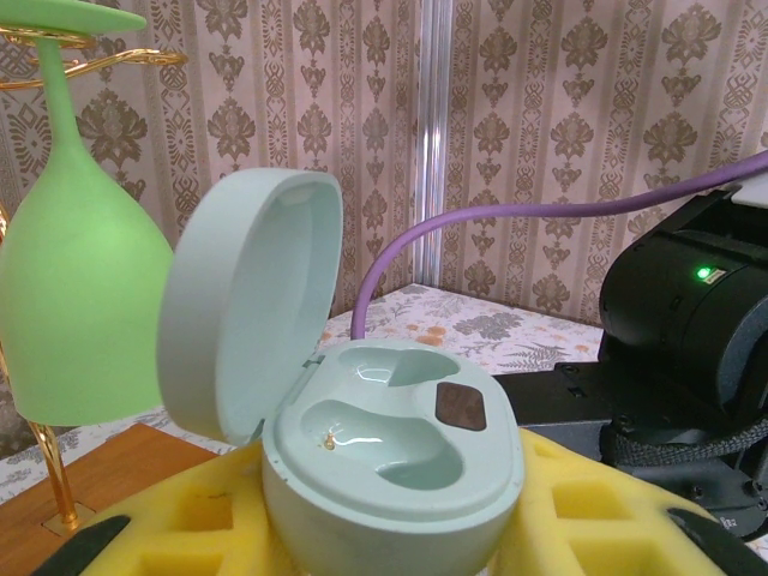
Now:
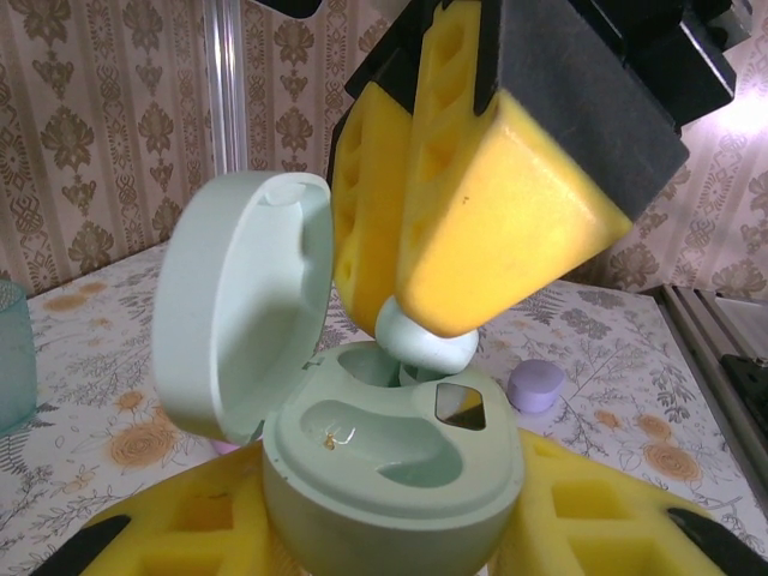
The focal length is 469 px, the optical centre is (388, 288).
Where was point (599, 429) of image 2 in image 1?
out of view
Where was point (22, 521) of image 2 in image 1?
hidden
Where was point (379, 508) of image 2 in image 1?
moved
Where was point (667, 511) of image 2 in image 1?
on the gripper
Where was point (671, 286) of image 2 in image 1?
out of view
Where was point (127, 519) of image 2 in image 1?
on the gripper
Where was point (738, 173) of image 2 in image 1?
out of view
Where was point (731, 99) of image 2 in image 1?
out of view
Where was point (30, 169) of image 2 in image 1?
hidden
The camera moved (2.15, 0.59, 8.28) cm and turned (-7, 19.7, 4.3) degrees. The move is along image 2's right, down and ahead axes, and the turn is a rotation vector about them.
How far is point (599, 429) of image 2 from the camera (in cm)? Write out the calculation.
In image 1: out of view, so can't triangulate
Depth by eye ≈ 39.1 cm
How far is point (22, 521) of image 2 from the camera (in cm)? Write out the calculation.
In image 1: hidden, so can't triangulate
Depth by eye ≈ 27.6 cm
